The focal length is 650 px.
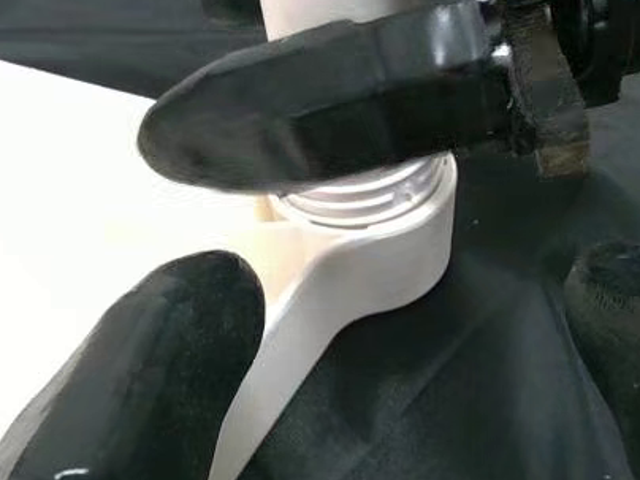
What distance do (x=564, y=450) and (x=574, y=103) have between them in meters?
0.088

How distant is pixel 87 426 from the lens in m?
0.061

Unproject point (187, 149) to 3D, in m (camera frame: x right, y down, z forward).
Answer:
(-0.023, -0.016, 0.113)

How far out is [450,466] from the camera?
0.146 meters

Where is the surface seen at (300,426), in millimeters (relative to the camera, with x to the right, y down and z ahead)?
(-5, 45, 158)

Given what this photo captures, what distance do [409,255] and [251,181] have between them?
0.205 ft

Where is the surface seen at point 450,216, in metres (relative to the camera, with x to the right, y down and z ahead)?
(0.035, -0.006, 0.171)

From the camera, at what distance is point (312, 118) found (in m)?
0.099

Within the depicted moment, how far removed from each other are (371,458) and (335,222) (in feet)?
0.185

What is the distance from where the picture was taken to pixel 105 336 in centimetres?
7.3

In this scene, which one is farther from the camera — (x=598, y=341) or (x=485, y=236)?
(x=485, y=236)

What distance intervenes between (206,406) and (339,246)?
0.269 feet

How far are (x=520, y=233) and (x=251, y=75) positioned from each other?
12.2 cm

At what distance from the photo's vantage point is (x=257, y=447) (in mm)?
155

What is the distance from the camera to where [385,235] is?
156 millimetres

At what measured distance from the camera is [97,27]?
1.082ft

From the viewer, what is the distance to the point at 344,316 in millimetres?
173

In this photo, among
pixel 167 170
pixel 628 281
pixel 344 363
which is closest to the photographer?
pixel 628 281

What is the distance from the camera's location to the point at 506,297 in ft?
0.594

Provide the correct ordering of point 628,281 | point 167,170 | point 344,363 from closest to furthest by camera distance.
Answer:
point 628,281 → point 167,170 → point 344,363

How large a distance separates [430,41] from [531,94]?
17mm

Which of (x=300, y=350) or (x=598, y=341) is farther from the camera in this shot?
(x=300, y=350)

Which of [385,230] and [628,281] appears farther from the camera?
[385,230]
